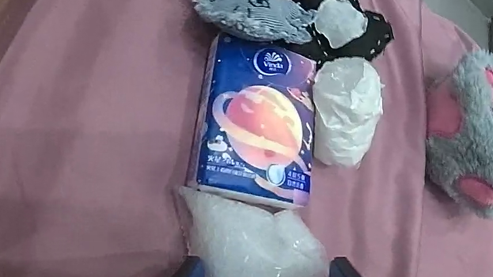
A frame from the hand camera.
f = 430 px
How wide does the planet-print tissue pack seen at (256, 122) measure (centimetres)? 5.1 cm.
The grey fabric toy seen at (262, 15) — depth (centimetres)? 18.5 cm.
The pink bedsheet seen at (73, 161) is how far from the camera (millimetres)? 153 mm.
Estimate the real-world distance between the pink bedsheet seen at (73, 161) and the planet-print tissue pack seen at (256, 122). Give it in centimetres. 7.5 cm.
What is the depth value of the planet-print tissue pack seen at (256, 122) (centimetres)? 17.6 cm.
